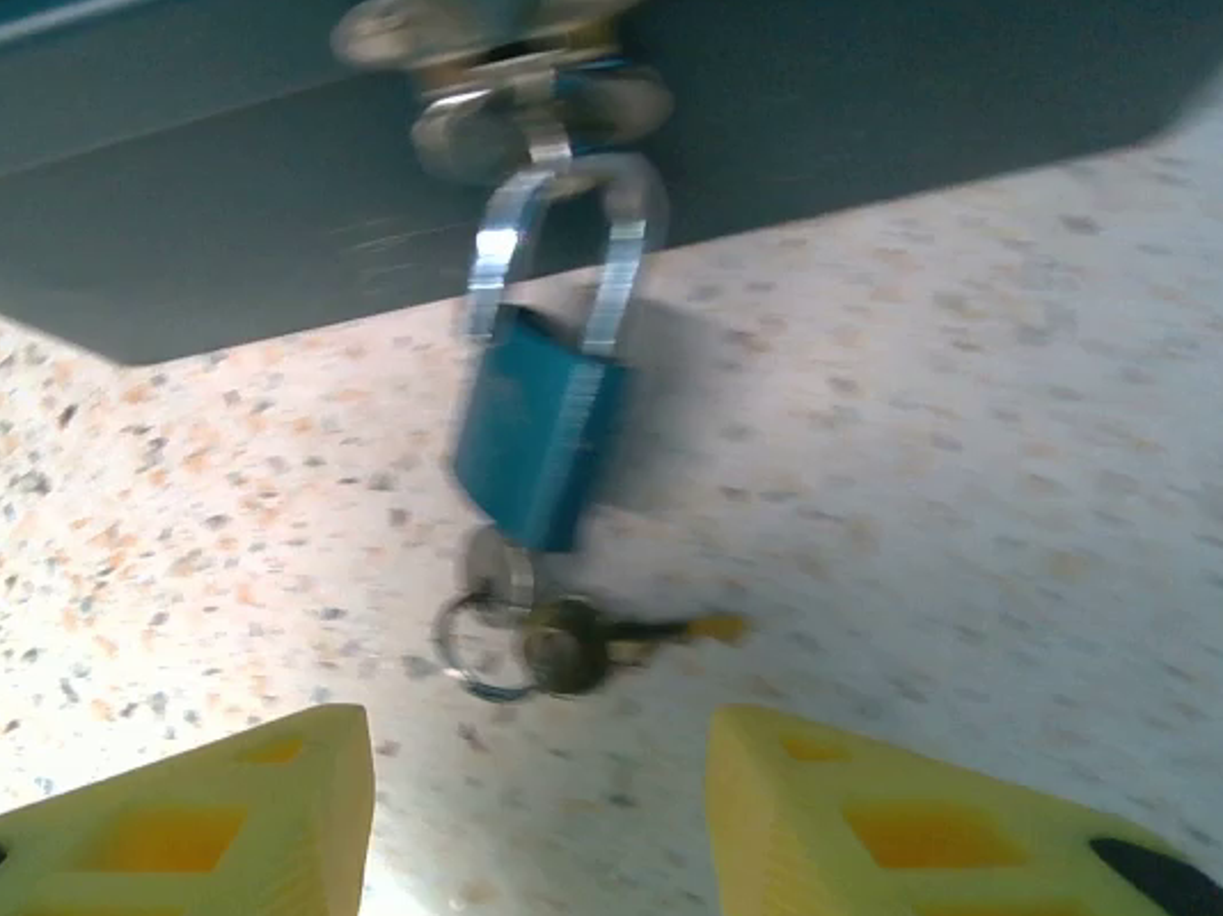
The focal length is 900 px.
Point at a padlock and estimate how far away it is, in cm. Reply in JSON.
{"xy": [539, 422], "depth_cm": 10.7}
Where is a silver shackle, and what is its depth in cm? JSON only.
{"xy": [637, 209], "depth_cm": 10.1}
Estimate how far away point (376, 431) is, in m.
0.133
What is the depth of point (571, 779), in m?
0.117
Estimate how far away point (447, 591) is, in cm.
12.6
